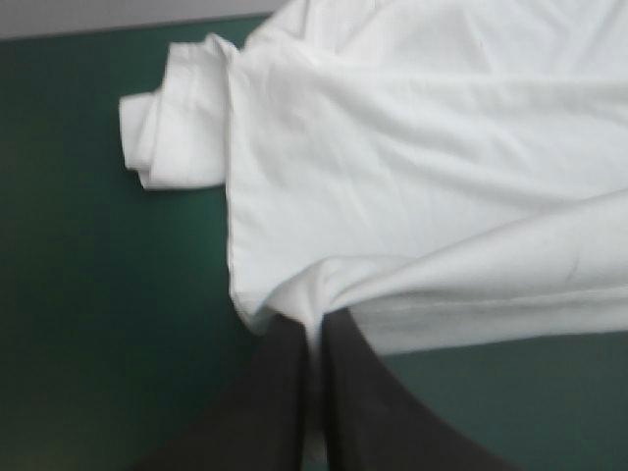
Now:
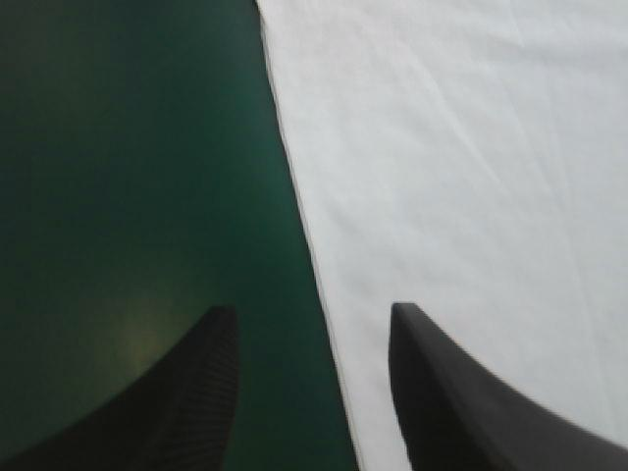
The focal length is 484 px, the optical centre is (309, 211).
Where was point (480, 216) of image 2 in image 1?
out of view
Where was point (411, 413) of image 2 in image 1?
on the gripper
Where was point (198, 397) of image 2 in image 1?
on the gripper
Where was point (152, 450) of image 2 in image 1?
on the gripper
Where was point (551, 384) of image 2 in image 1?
out of view
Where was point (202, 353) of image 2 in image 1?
on the gripper
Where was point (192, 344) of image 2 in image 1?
on the gripper
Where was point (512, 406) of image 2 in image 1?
on the gripper
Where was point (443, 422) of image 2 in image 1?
on the gripper
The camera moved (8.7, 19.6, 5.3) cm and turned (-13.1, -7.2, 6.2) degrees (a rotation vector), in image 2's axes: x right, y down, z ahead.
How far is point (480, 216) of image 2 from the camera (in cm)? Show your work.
Same point in image 1: out of view, so can't triangulate
Estimated depth ≈ 24.7 cm
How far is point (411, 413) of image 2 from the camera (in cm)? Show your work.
Same point in image 1: it moves with the camera, so can't triangulate
Estimated depth ≈ 10.0 cm
